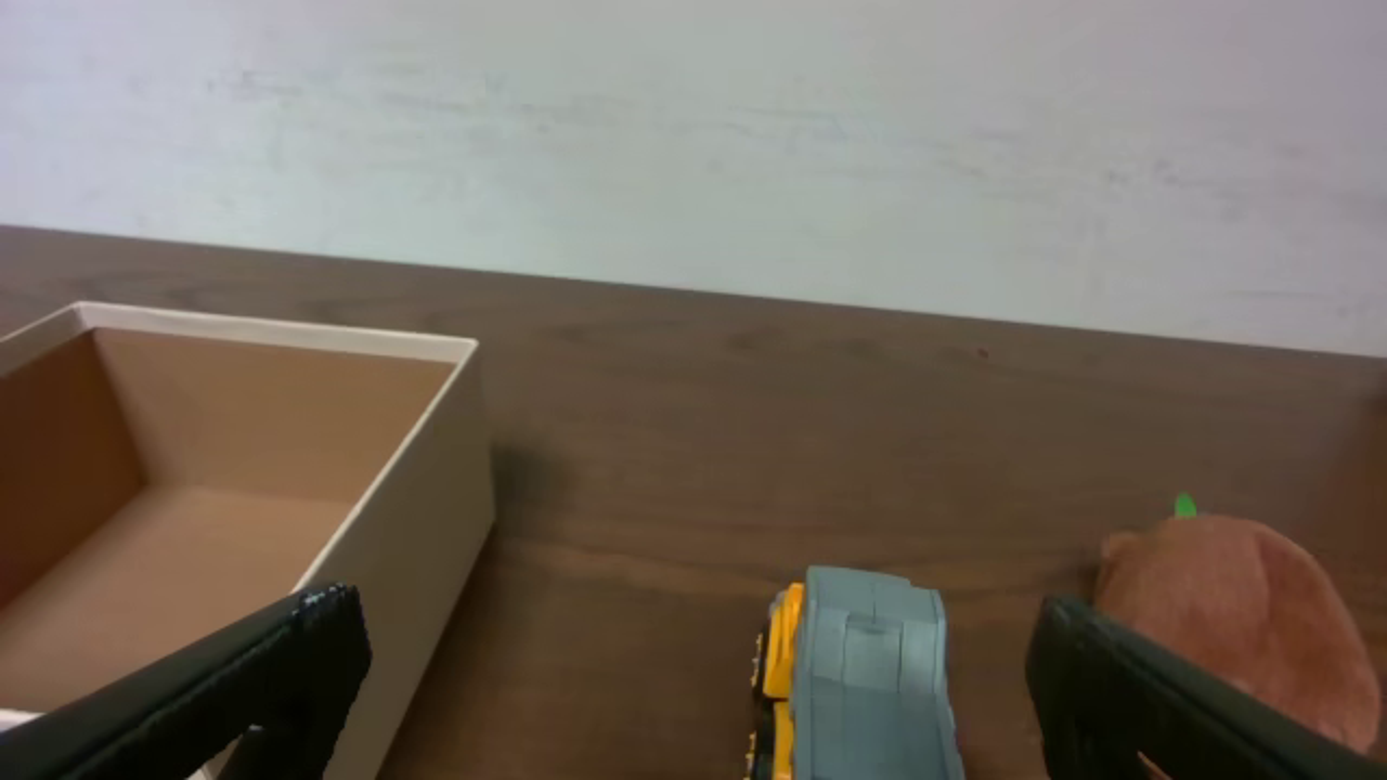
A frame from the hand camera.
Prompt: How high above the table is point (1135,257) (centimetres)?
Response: around 6.7cm

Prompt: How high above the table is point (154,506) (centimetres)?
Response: around 0.0cm

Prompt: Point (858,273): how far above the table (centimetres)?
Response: around 3.1cm

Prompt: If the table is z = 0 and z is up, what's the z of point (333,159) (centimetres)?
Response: around 8.8cm

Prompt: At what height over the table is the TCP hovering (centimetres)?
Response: around 16.8cm

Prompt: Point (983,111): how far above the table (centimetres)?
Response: around 16.6cm

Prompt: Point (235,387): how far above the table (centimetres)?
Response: around 6.7cm

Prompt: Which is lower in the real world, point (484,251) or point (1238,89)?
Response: point (484,251)

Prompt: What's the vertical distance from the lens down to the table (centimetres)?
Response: around 24.7cm

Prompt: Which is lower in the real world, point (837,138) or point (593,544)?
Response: point (593,544)

